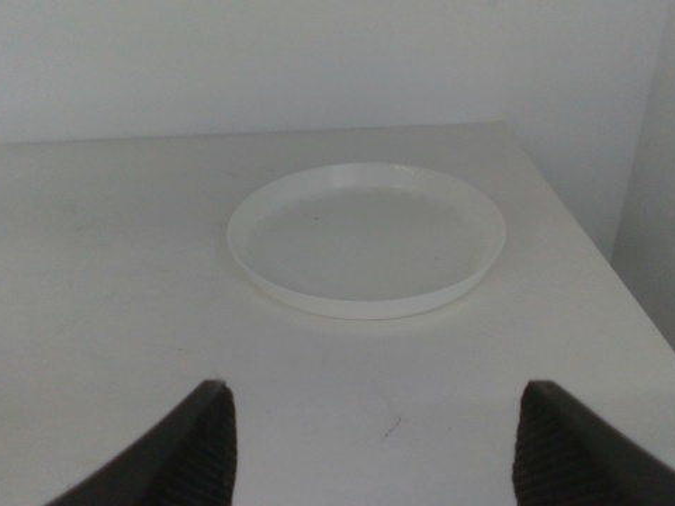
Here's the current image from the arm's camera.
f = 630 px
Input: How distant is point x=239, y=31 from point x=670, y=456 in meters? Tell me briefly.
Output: ~0.472m
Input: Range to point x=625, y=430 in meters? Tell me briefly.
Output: Close to 0.293m.
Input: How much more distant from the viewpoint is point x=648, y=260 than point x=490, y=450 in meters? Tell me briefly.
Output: 0.345m behind.
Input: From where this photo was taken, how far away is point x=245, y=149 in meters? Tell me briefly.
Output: 0.594m or so.
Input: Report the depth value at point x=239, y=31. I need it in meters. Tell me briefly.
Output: The camera is 0.573m from point x=239, y=31.
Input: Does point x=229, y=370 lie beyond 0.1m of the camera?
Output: yes
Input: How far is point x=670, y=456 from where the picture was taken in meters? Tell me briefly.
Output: 0.280m or so.
